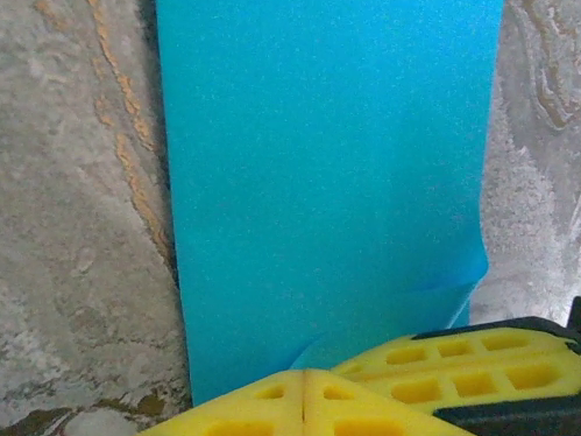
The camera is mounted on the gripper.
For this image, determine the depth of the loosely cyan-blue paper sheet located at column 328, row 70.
Around 9.1 centimetres.
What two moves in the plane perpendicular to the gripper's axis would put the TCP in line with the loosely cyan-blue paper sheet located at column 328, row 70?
Go 0.5 centimetres right and 6.0 centimetres up.
